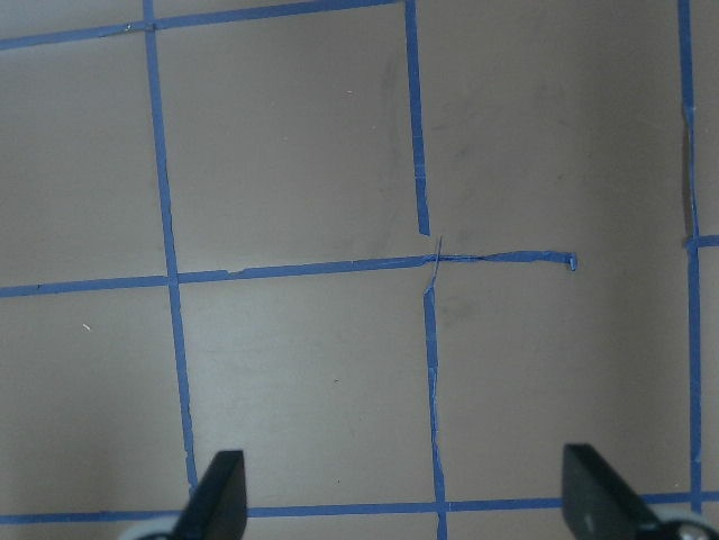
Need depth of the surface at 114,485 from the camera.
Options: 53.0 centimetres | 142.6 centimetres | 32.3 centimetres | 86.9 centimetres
53.0 centimetres
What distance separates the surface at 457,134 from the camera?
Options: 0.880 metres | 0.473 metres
0.473 metres
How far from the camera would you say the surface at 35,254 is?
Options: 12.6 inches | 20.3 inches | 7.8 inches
20.3 inches
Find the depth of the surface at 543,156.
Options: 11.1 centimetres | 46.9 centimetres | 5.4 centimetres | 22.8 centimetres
46.9 centimetres
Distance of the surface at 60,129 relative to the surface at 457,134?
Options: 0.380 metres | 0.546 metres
0.380 metres
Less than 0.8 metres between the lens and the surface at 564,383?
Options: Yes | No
Yes
